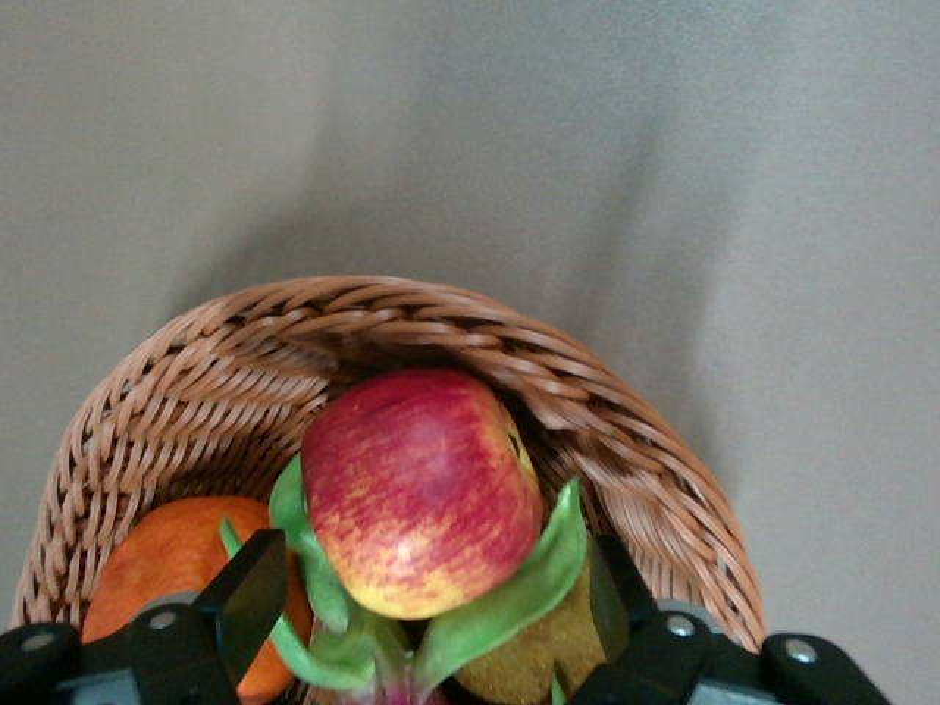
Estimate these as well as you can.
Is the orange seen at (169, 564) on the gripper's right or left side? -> Left
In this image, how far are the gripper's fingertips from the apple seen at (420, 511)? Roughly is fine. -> Approx. 3 centimeters
